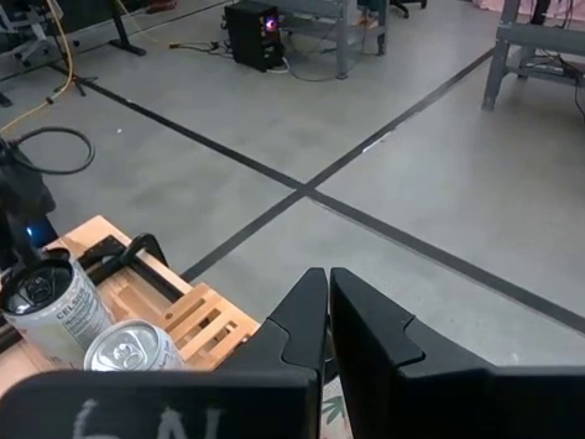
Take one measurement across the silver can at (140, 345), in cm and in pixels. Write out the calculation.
Physical size ≈ 5.9 cm
Opposite edges: (92, 345), (175, 345)
Size in the image = 175 - 92 = 83 px
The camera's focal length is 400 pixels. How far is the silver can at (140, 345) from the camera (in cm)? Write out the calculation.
Distance from the camera = focal length · physical size / size in the image = 400 · 5.9 / 83 = 28.4 cm
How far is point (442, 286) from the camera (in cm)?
166.7
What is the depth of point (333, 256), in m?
1.844
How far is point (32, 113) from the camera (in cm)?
334.2
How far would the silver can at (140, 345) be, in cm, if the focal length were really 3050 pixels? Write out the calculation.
Distance from the camera = focal length · physical size / size in the image = 3050 · 5.9 / 83 = 216.8 cm
